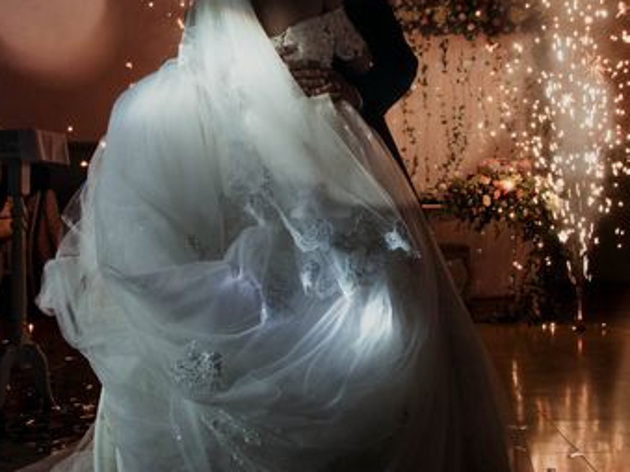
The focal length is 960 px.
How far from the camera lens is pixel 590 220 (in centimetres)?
865

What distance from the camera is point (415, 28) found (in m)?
8.64

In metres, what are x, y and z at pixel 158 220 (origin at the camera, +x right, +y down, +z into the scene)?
(-0.32, -0.03, 2.00)

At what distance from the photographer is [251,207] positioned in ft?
6.55

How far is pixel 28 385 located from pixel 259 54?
296 cm

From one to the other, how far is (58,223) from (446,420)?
5948mm

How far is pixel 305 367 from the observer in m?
1.93

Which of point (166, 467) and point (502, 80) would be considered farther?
point (502, 80)

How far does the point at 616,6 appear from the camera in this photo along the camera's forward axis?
8965mm

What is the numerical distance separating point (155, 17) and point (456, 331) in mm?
7336

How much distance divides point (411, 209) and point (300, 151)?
0.30 meters

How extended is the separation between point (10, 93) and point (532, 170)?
4909mm

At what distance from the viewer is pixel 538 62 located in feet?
28.1

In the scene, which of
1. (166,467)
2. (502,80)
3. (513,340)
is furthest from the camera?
(502,80)

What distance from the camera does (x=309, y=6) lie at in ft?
7.02

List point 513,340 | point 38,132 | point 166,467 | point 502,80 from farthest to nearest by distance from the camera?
1. point 502,80
2. point 513,340
3. point 38,132
4. point 166,467

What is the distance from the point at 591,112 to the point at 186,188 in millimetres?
6756

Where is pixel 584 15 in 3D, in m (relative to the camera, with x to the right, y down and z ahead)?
(2.46, -2.01, 8.64)

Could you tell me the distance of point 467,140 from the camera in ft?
28.3

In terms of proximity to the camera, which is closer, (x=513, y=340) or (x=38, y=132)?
(x=38, y=132)

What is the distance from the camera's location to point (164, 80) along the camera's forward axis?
2117mm

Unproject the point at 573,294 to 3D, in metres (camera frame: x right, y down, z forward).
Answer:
(2.20, 0.50, 8.09)

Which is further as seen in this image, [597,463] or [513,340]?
[513,340]
